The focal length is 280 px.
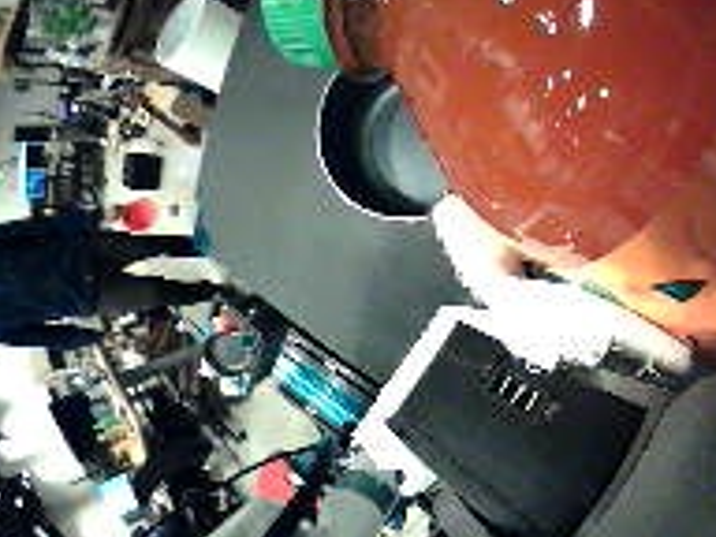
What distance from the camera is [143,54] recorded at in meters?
0.708

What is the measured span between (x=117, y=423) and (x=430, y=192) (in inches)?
85.47

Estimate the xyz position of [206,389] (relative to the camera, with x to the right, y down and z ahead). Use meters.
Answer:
(-1.637, 1.337, 2.709)

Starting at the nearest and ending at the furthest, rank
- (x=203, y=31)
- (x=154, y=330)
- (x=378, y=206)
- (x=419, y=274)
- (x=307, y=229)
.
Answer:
(x=378, y=206), (x=419, y=274), (x=307, y=229), (x=203, y=31), (x=154, y=330)

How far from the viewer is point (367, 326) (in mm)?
388

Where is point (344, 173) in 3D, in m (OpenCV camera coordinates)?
(-0.014, -0.108, 0.312)

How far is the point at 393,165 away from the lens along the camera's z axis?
0.337 metres

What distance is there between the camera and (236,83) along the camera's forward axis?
452 millimetres

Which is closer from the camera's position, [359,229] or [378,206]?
[378,206]

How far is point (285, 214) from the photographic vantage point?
43.0cm

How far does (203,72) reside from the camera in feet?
2.473

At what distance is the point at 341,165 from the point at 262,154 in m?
0.200

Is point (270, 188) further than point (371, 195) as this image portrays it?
Yes

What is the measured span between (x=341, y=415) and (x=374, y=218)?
446 millimetres

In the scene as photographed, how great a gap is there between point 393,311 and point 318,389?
1.097 feet

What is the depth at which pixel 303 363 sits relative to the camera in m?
0.592

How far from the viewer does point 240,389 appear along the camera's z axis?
148.3 cm

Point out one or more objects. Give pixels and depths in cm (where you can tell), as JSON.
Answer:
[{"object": "dark mat", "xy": [266, 218], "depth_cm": 44.9}, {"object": "green cap", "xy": [300, 1]}, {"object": "round dark container", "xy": [382, 143], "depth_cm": 34.0}, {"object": "orange bottle", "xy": [587, 106]}]
